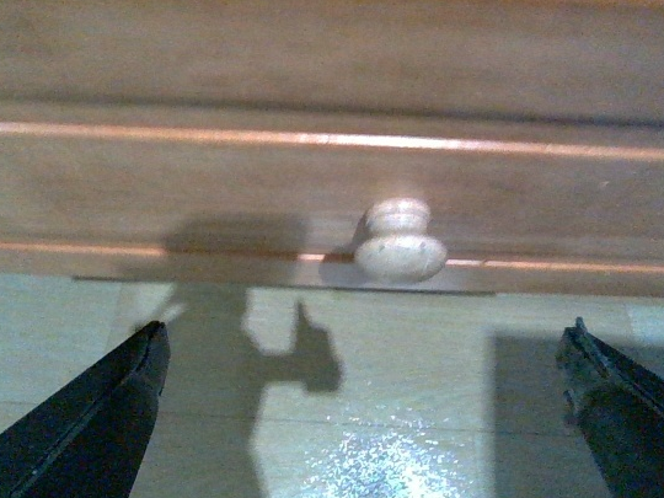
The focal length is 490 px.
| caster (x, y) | not found |
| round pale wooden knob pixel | (401, 242) |
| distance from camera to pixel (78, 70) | 8.1 centimeters |
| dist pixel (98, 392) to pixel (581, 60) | 9.2 centimeters |
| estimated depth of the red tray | no red tray in this image |
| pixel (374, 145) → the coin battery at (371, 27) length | not in frame |
